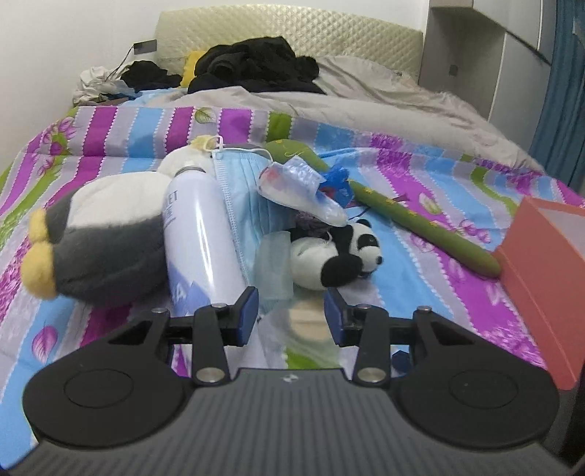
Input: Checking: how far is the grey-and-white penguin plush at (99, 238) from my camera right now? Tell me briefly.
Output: I'd estimate 7.5in.
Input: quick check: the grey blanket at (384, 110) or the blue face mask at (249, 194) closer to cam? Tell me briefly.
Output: The blue face mask, it seems.
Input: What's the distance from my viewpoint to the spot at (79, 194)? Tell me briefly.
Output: Its depth is about 9.3in.
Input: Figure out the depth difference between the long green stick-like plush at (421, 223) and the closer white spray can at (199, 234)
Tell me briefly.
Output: It's 6.3in deeper.
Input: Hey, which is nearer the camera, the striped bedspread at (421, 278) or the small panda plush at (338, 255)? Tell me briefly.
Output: The small panda plush is in front.
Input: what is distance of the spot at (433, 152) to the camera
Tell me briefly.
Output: The depth is 22.5in.
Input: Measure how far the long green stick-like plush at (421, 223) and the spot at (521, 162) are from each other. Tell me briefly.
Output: ~26.6in
